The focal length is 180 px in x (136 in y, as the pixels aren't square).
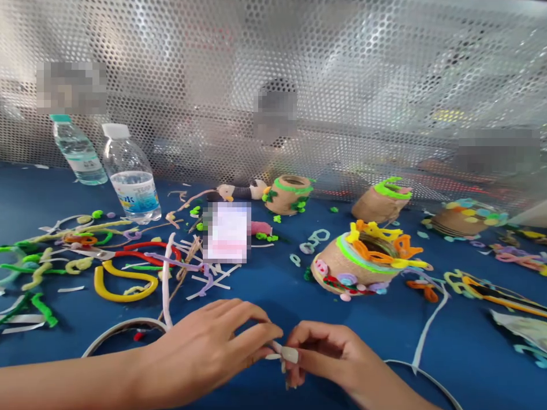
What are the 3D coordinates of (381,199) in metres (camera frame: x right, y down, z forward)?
(0.252, -0.016, 0.495)

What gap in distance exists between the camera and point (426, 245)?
530mm

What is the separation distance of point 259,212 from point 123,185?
1.004 ft

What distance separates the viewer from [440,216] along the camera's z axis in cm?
57.7

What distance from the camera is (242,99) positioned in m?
7.33

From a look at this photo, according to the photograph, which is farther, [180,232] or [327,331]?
[180,232]

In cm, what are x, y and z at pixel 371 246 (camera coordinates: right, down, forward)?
(15.0, 8.7, 31.8)

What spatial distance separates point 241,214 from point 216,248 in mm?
102

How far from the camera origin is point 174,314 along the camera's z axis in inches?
8.32

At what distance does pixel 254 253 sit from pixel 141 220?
27.2 centimetres

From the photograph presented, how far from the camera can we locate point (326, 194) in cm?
65.6

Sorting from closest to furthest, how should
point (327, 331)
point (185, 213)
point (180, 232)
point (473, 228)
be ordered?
point (327, 331)
point (180, 232)
point (185, 213)
point (473, 228)

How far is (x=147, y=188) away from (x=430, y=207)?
876 mm

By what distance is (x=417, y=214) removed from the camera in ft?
2.21

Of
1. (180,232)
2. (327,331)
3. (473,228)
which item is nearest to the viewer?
(327,331)

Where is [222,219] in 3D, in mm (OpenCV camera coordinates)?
(-109, 40, 376)

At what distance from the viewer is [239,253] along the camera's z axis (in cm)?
33.2

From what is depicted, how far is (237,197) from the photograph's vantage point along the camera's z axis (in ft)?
1.67

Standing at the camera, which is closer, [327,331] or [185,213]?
[327,331]

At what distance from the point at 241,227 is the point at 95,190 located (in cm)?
42.9

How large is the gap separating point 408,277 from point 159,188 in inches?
24.69

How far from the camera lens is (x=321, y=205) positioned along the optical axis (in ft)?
1.92
